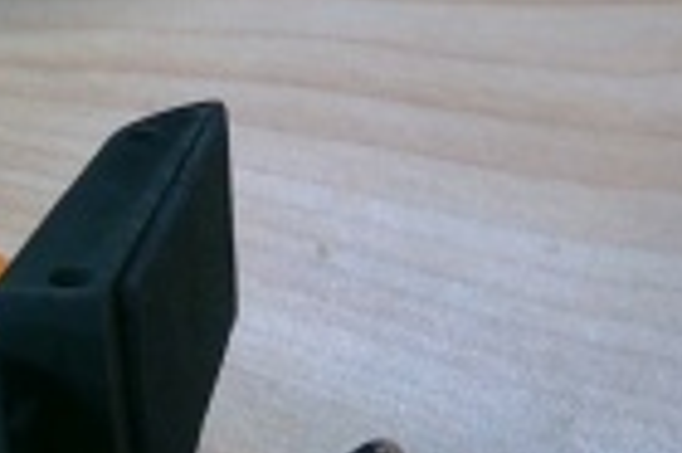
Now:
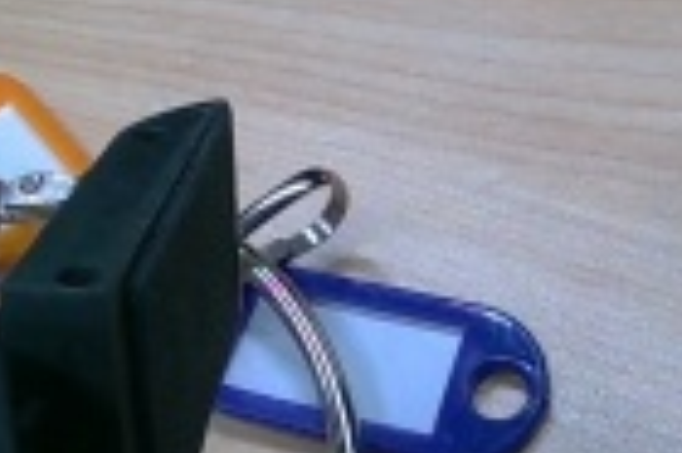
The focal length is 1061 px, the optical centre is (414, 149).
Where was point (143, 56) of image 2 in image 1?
hidden
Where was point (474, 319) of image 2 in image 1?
out of view
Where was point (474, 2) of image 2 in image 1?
[526, 188]
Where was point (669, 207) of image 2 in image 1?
out of view
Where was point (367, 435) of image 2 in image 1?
out of view
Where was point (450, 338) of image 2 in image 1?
out of view
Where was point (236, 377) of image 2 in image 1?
out of view
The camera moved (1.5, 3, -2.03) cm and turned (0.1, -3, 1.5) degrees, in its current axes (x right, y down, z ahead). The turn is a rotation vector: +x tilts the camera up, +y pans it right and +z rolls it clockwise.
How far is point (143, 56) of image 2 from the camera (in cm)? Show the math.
In image 1: hidden, so can't triangulate
Depth ~ 18.4 cm
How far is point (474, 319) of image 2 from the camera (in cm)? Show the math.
In image 1: out of view, so can't triangulate
Depth ~ 13.1 cm
